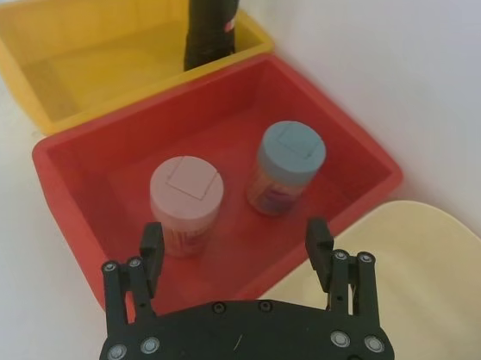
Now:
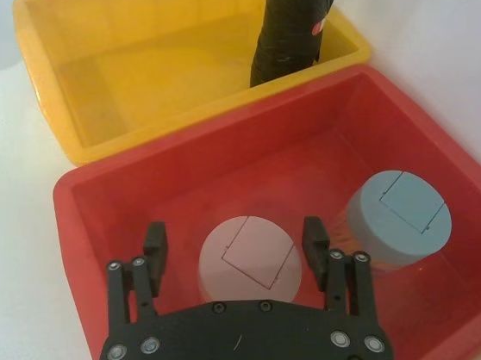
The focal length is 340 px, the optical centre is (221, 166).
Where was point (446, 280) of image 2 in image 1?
[341, 207]
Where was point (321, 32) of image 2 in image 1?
[232, 29]
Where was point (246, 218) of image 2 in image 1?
[182, 157]
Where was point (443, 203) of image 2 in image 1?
[320, 139]
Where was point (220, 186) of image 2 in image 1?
[165, 155]
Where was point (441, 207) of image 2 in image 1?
[318, 141]
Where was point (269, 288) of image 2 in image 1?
[200, 199]
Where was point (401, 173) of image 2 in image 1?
[290, 122]
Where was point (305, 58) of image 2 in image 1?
[223, 50]
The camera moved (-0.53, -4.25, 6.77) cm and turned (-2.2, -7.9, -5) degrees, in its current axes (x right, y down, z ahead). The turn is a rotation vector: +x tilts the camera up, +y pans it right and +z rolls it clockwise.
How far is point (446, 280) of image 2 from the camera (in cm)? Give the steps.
In image 1: (341, 207)
Lens distortion: small
Without the rotation = (341, 207) rotated by (2.2, 7.9, 5) degrees = (392, 209)
Shift in y = 209 - 280 = -71 px
Pixels from centre = 209 - 166 = 43 px
Depth = (focal length × move down - pixels from centre × move ahead) / shift = (340 × (-4.25) - 43 × 6.77) / (-71) = (-1445 - 291.11) / (-71) = -1736.11 / (-71) = 24.5 cm
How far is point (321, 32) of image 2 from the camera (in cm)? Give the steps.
In image 1: (232, 29)
Lens distortion: small
Without the rotation = (232, 29) rotated by (2.2, 7.9, 5) degrees = (293, 15)
Shift in x = 293 - 321 = -28 px
Pixels from centre = 293 - 221 = 72 px
Depth = (focal length × move right - pixels from centre × move ahead) / shift = (340 × (-0.53) - 72 × 6.77) / (-28) = (-180.2 - 487.44) / (-28) = -667.64 / (-28) = 23.8 cm
